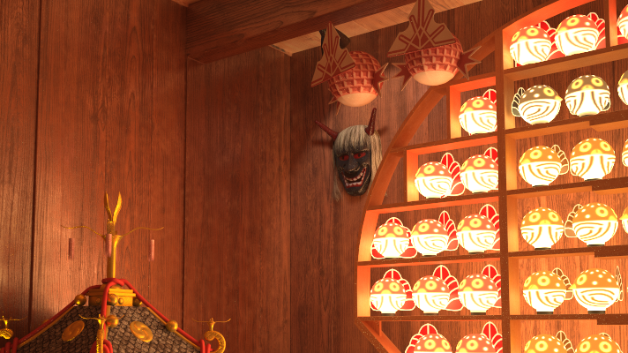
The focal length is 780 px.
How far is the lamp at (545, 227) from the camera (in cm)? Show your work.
Edge pixels: (520, 228), (564, 228)
Real size ≈ 15.2 cm
Apparent size = 564 - 520 = 44 px
Depth = focal length · real size / apparent size = 780 · 15.2 / 44 = 269.5 cm
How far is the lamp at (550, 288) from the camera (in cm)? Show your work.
Edge pixels: (522, 291), (571, 291)
Real size ≈ 16.9 cm
Apparent size = 571 - 522 = 49 px
Depth = focal length · real size / apparent size = 780 · 16.9 / 49 = 269.0 cm
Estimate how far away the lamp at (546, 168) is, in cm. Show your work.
Edge pixels: (518, 165), (569, 165)
Real size ≈ 18.0 cm
Apparent size = 569 - 518 = 51 px
Depth = focal length · real size / apparent size = 780 · 18.0 / 51 = 275.3 cm
